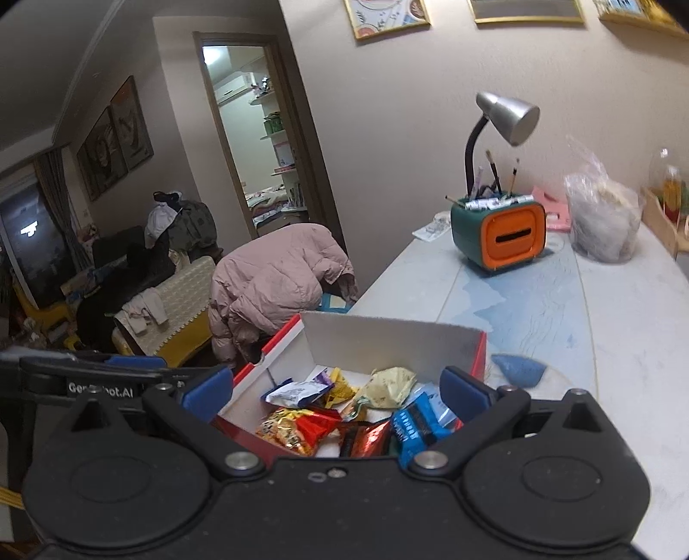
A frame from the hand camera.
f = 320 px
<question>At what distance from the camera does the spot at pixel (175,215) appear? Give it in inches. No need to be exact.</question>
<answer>I'd estimate 71 in.</answer>
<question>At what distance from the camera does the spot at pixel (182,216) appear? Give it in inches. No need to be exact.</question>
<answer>I'd estimate 71 in.</answer>
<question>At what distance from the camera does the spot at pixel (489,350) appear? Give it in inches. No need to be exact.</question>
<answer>I'd estimate 18 in.</answer>
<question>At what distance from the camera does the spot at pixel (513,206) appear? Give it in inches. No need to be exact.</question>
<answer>I'd estimate 22 in.</answer>
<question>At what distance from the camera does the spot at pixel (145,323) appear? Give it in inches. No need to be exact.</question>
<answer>I'd estimate 58 in.</answer>
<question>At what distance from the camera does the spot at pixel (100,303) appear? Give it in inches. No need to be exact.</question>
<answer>I'd estimate 67 in.</answer>
